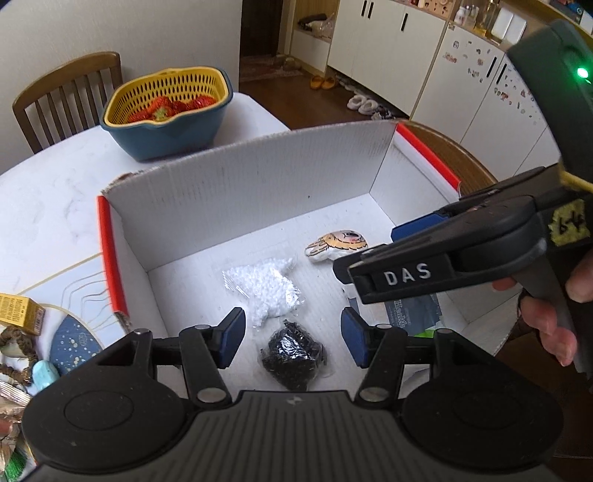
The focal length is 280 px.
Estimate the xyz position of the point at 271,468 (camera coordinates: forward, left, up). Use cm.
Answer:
(3.8, 0.4, -4.0)

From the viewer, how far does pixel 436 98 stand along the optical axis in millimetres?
1445

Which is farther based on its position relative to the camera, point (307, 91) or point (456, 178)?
point (307, 91)

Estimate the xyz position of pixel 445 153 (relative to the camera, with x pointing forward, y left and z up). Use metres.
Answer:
(0.423, -0.271, 0.168)

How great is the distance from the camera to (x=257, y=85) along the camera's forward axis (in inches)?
83.06

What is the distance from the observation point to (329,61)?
2.081 metres

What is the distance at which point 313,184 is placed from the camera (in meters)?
0.273

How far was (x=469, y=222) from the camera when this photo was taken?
0.090 metres

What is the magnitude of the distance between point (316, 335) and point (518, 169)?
1.670 metres

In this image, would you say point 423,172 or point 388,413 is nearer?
point 388,413

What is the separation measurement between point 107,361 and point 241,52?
3.078 m

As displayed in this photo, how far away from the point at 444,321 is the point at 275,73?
8.703 feet

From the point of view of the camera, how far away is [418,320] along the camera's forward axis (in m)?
0.194

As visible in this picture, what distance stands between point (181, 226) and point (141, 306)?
0.280 feet

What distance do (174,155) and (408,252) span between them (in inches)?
13.38

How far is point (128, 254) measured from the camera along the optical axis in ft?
0.592

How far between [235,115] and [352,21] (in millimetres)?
2066

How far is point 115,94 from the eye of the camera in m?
0.298

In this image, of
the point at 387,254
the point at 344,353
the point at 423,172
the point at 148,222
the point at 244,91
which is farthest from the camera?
the point at 244,91

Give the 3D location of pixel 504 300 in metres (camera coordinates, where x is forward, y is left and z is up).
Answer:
(0.202, -0.198, -0.050)

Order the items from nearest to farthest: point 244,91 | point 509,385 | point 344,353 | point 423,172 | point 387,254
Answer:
point 509,385 < point 387,254 < point 344,353 < point 423,172 < point 244,91

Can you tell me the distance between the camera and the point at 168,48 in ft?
2.655

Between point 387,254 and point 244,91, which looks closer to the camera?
point 387,254
